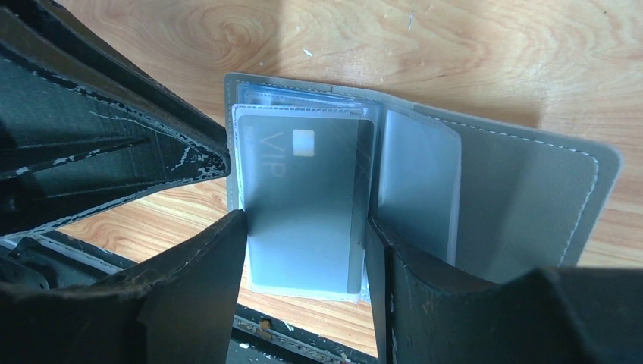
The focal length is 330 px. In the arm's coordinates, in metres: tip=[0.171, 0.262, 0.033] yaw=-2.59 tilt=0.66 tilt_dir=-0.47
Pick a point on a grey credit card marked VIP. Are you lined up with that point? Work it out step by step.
Grey credit card marked VIP: pixel (303, 205)
Spot straight below the gripper: (305, 219)
Error right in the picture ≈ 0.002 m
Error up in the picture ≈ 0.009 m
Picture right, in the arm's axes = (cos(yaw), sin(yaw)) = (cos(-2.59), sin(-2.59)) = (-0.852, -0.524)
Picture up, in the arm's axes = (-sin(yaw), cos(yaw)) = (0.524, -0.852)
Move = error right * picture right + error up * picture up = 0.002 * (-0.852, -0.524) + 0.009 * (0.524, -0.852) = (0.003, -0.009) m
Target = tip + move = (0.171, 0.262) + (0.003, -0.009) = (0.174, 0.253) m
Distance to move = sqrt(0.003^2 + (-0.009)^2) = 0.009 m
Lined up (within 0.02 m)? 0.009 < 0.02, so yes
